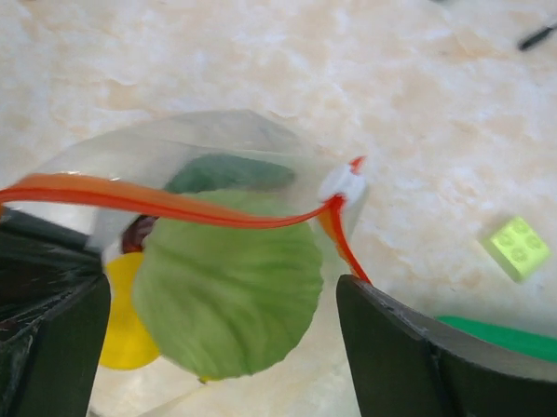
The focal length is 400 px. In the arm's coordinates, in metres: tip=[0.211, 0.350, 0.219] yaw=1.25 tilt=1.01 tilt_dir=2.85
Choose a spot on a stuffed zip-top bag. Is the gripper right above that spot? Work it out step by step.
Stuffed zip-top bag: pixel (235, 314)
Where the gripper would land: (227, 282)
Error right in the picture ≈ 0.004 m
Error up in the picture ≈ -0.015 m
Picture right, in the arm's axes = (cos(yaw), sin(yaw)) = (cos(1.25), sin(1.25)) = (0.315, 0.949)
Picture up, in the arm's axes = (-sin(yaw), cos(yaw)) = (-0.949, 0.315)
Move = error right × picture right + error up × picture up = 0.004 × (0.315, 0.949) + (-0.015) × (-0.949, 0.315) = (0.015, -0.001) m
New position = tip + move = (0.211, 0.350) + (0.015, -0.001) = (0.226, 0.349) m
Length of the move = √(0.015² + (-0.001)²) = 0.015 m
Lined up (within 0.02 m)? 0.015 < 0.02, so yes
